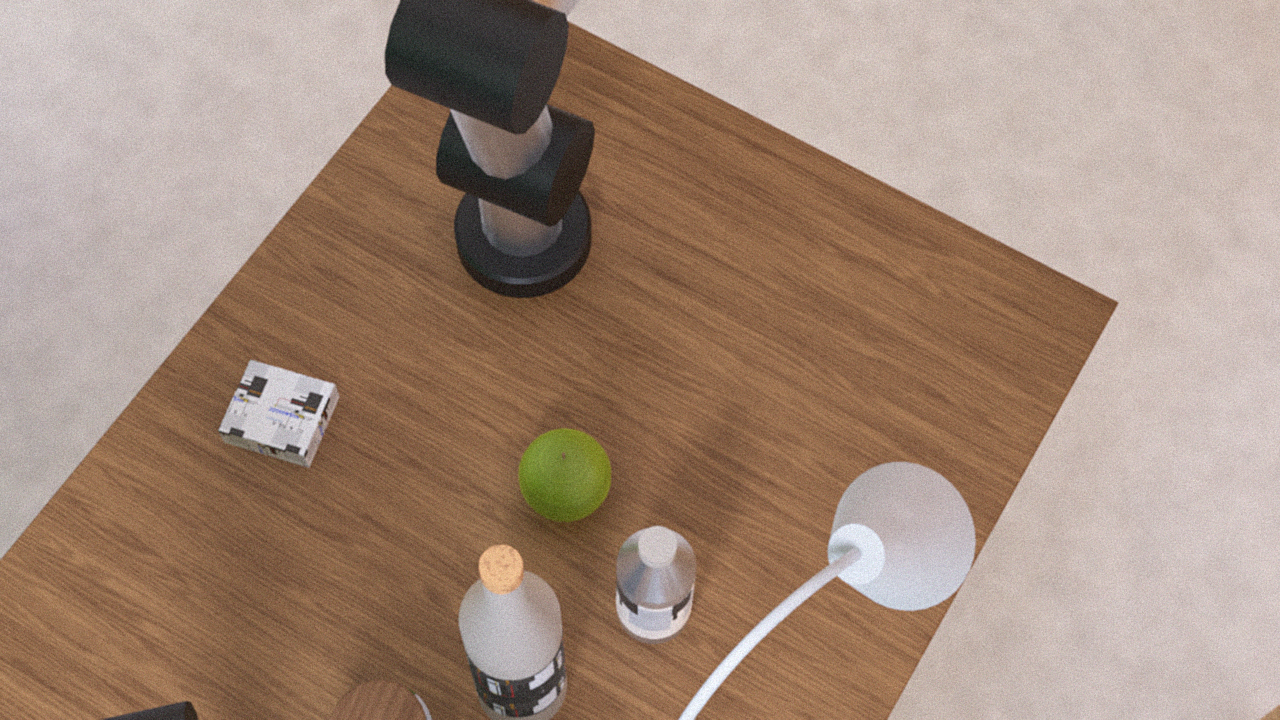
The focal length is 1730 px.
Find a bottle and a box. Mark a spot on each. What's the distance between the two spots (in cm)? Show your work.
Bottle: at (655, 584), depth ~ 135.9 cm
Box: at (279, 413), depth ~ 152.8 cm
Offset in the image plane ~ 35.6 cm
Depth offset = 152.8 - 135.9 = 16.9 cm
Straight-line distance = sqrt(offset in the image plane**2 + depth offset**2) = sqrt(35.6**2 + 16.9**2) = 39.4 cm
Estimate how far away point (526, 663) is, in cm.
126.9
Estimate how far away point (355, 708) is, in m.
1.34
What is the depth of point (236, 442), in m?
1.53
